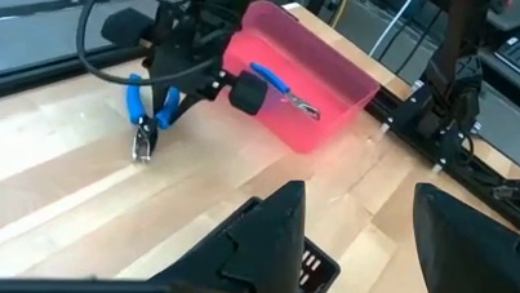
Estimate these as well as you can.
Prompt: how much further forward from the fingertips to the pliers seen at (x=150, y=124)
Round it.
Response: 35 centimeters or so.

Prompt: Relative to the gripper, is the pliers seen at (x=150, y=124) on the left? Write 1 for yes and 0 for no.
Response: 1

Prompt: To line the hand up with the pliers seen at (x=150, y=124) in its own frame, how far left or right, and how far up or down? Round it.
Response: Shift 20 centimeters to the left and 10 centimeters down.

